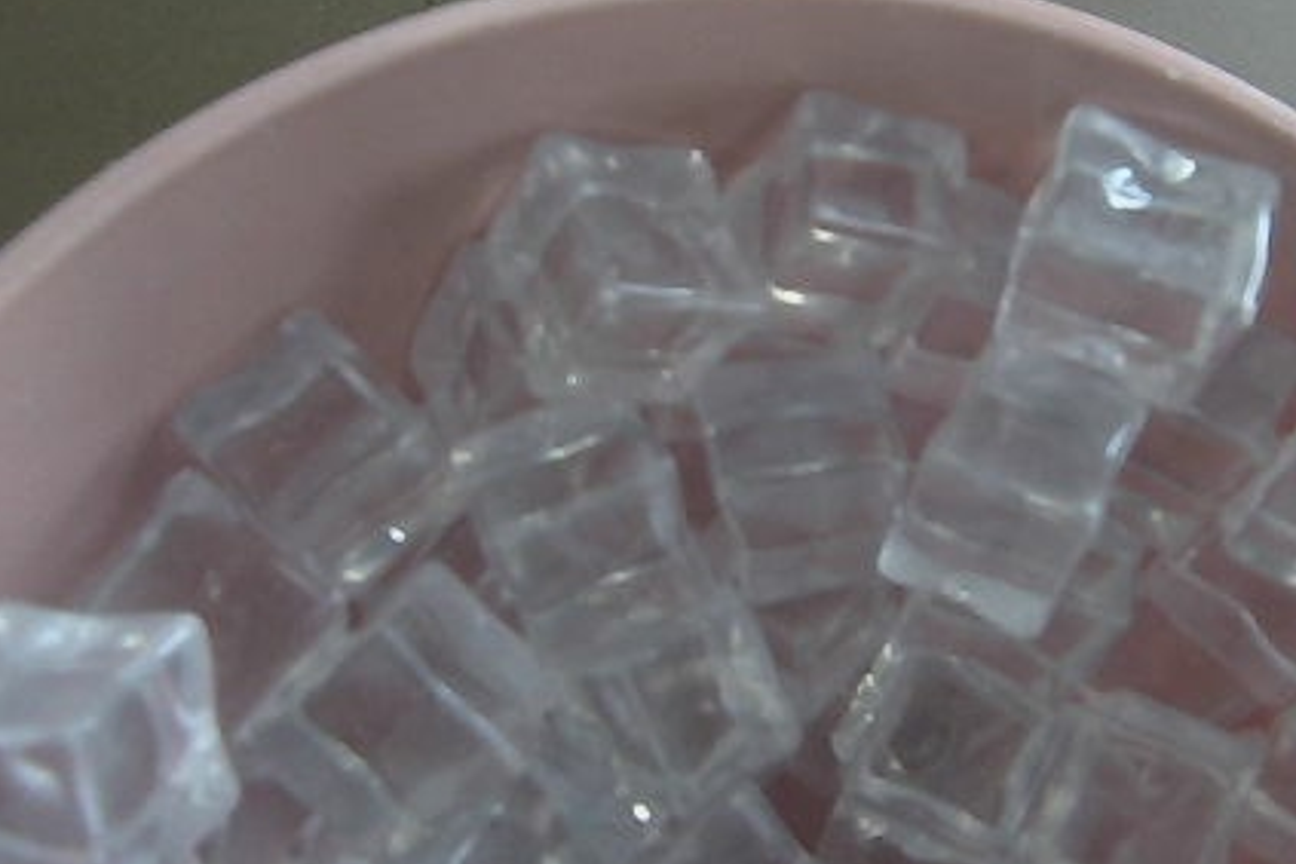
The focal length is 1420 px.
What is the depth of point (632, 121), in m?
0.15
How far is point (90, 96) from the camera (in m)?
0.22
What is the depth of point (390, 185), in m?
0.15
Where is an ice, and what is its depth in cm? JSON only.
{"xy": [335, 464], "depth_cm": 15.5}
